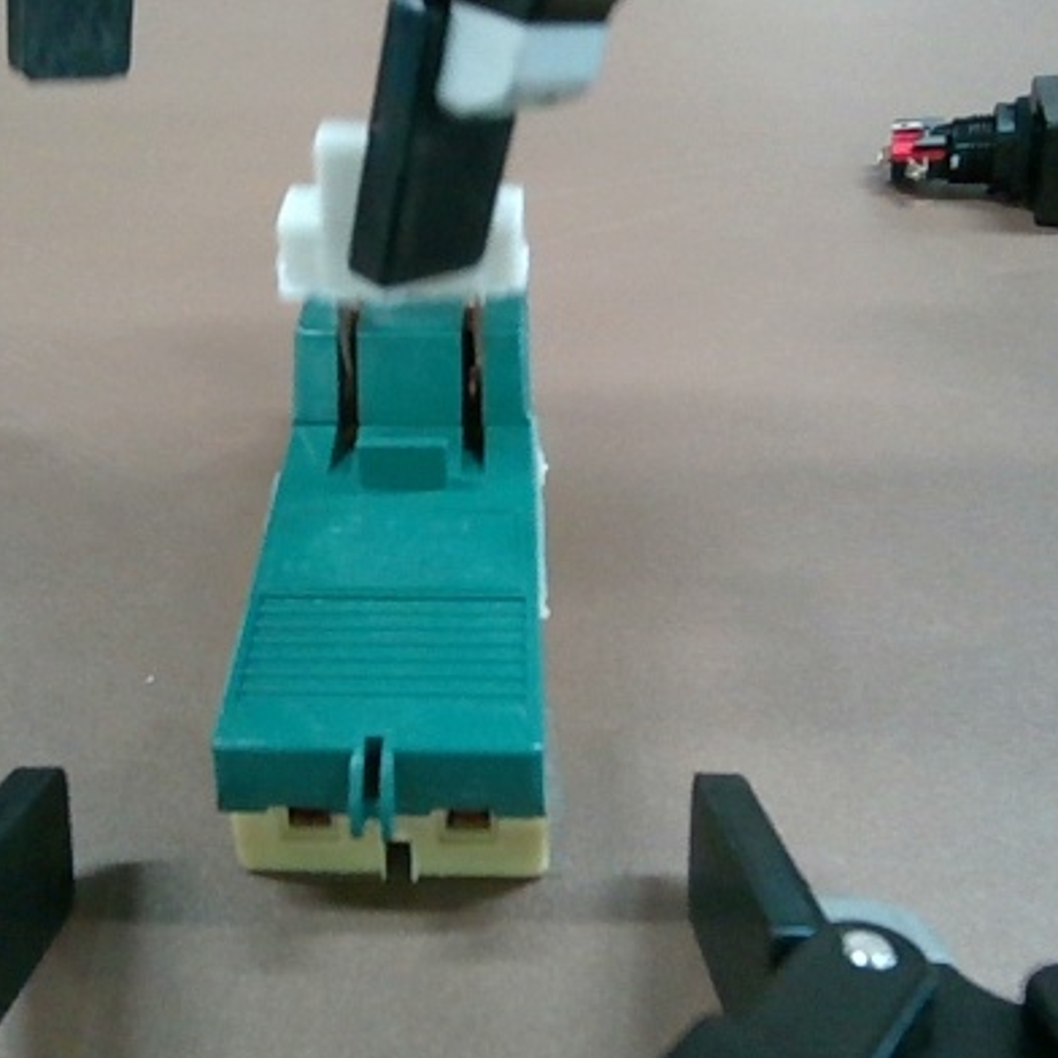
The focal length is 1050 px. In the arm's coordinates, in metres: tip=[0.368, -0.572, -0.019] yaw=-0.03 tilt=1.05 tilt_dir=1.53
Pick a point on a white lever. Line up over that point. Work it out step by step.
White lever: pixel (338, 219)
Where the gripper would land: (382, 833)
Gap right in the image: about -0.007 m
Gap up in the image: about 0.060 m
Image right, in the arm's axes = (cos(yaw), sin(yaw)) = (cos(-0.03), sin(-0.03)) = (1.000, -0.030)
Image up, in the arm's axes = (-sin(yaw), cos(yaw)) = (0.030, 1.000)
Move = gap right * image right + gap up * image up = -0.007 * (1.000, -0.030) + 0.060 * (0.030, 1.000) = (-0.005, 0.060) m
New position = tip + move = (0.368, -0.572) + (-0.005, 0.060) = (0.363, -0.512) m
Length of the move = sqrt((-0.005)^2 + 0.060^2) = 0.060 m
Lined up before moving (within 0.02 m)? 0.060 >= 0.02, so no
